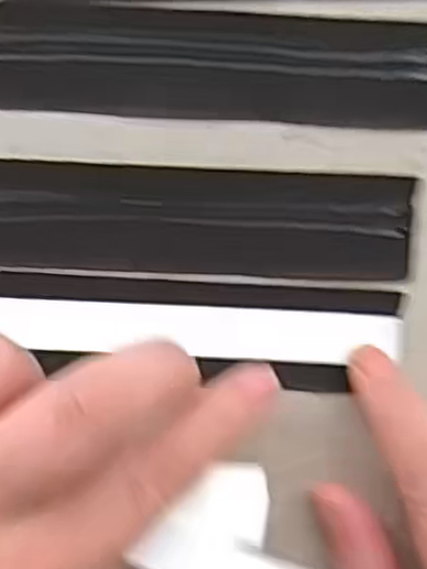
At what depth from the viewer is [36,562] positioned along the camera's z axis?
0.184 m

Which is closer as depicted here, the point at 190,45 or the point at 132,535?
the point at 132,535

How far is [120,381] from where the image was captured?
185 mm

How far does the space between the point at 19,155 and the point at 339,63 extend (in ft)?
0.331

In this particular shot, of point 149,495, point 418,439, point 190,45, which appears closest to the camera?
point 149,495

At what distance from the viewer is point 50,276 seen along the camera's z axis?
244 millimetres

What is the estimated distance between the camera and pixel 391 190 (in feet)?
0.820

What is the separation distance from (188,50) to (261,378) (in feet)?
0.338

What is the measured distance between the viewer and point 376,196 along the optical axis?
25.0 cm

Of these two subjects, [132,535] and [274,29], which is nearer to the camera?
[132,535]

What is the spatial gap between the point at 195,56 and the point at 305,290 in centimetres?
7.9

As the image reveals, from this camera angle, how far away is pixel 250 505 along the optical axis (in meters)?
0.216

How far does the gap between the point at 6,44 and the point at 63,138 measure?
0.033 m

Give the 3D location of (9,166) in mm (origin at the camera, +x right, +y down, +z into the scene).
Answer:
(-61, -35, 239)

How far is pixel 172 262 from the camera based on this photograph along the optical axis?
24.5 cm

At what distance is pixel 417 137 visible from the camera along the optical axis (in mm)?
250

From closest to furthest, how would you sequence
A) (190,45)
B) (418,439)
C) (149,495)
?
(149,495) < (418,439) < (190,45)

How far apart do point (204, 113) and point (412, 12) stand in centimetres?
6.9

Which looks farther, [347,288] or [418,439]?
[347,288]

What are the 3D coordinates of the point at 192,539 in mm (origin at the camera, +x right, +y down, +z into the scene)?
(-6, 66, 211)

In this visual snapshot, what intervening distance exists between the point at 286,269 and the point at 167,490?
0.082 metres

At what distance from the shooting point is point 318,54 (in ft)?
0.828

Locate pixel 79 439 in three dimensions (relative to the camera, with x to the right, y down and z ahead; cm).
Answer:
(-3.0, 3.4, 17.8)
